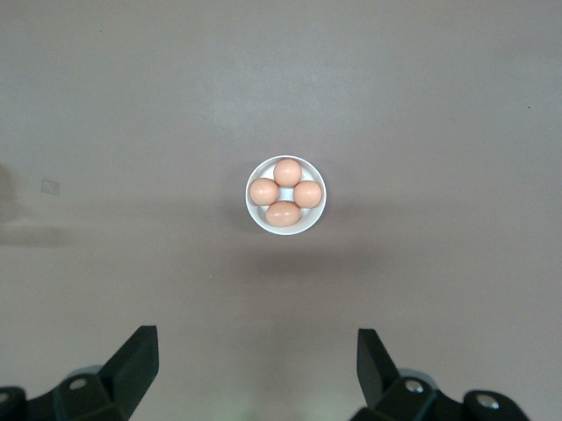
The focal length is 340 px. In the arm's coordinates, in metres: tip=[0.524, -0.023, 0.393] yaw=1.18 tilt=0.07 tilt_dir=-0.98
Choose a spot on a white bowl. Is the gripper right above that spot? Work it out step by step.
White bowl: pixel (264, 171)
Where the gripper would land: (282, 210)
Error right in the picture ~ -0.029 m
Error up in the picture ~ 0.056 m
Picture right, in the arm's axes = (cos(yaw), sin(yaw)) = (cos(1.18), sin(1.18)) = (0.381, 0.925)
Picture up, in the arm's axes = (-sin(yaw), cos(yaw)) = (-0.925, 0.381)
Move = error right * picture right + error up * picture up = -0.029 * (0.381, 0.925) + 0.056 * (-0.925, 0.381) = (-0.063, -0.005) m
New position = tip + move = (0.524, -0.023) + (-0.063, -0.005) = (0.461, -0.028) m
Length of the move = sqrt((-0.063)**2 + (-0.005)**2) = 0.063 m
Lined up (within 0.02 m)? 0.063 >= 0.02, so no
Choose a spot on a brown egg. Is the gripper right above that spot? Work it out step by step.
Brown egg: pixel (284, 214)
Where the gripper would land: (282, 210)
Error right in the picture ~ 0.002 m
Error up in the picture ~ -0.007 m
Picture right, in the arm's axes = (cos(yaw), sin(yaw)) = (cos(1.18), sin(1.18)) = (0.381, 0.925)
Picture up, in the arm's axes = (-sin(yaw), cos(yaw)) = (-0.925, 0.381)
Move = error right * picture right + error up * picture up = 0.002 * (0.381, 0.925) + (-0.007) * (-0.925, 0.381) = (0.007, -0.001) m
New position = tip + move = (0.524, -0.023) + (0.007, -0.001) = (0.531, -0.024) m
Length of the move = sqrt(0.007**2 + (-0.001)**2) = 0.007 m
Lined up (within 0.02 m)? 0.007 < 0.02, so yes
